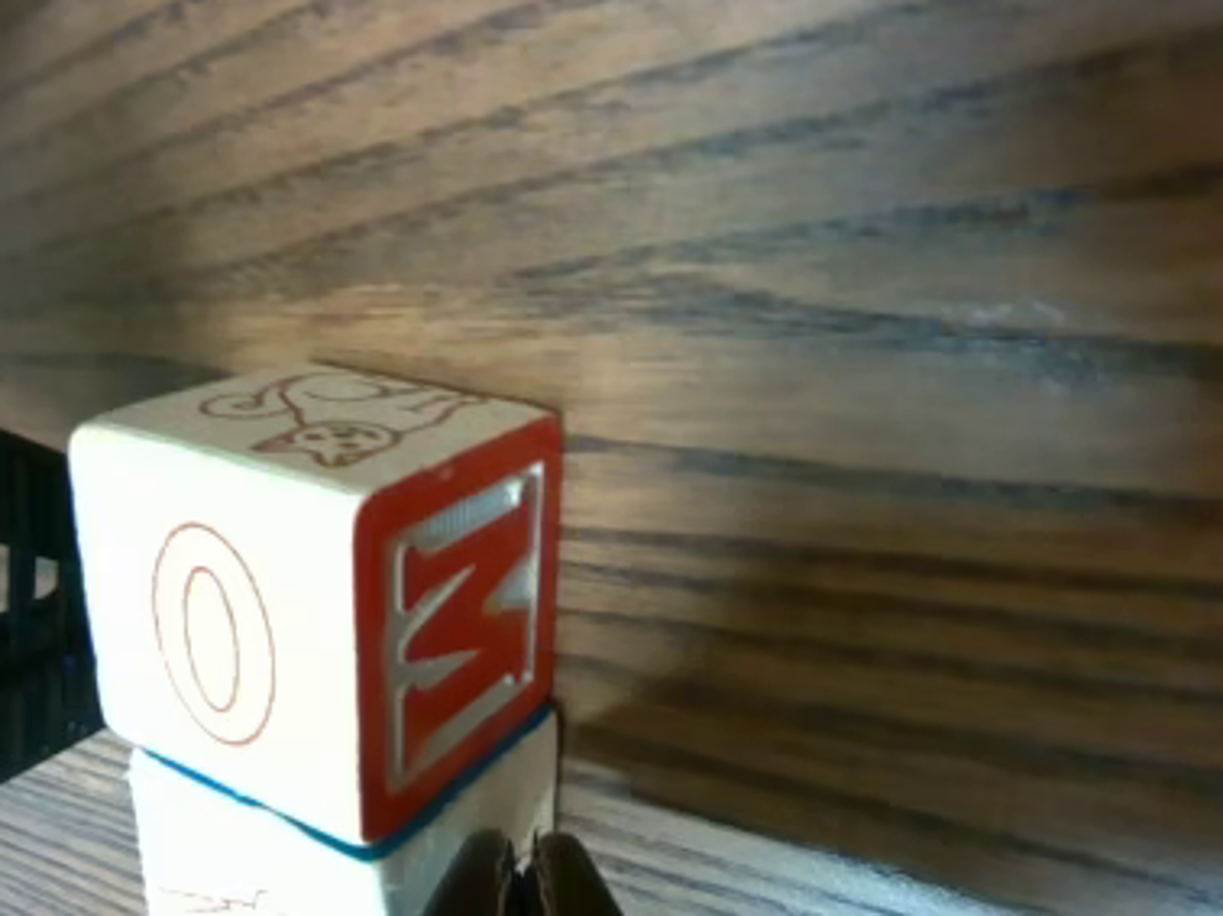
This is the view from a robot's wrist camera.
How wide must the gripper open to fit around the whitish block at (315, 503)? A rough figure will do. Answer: 4 centimetres
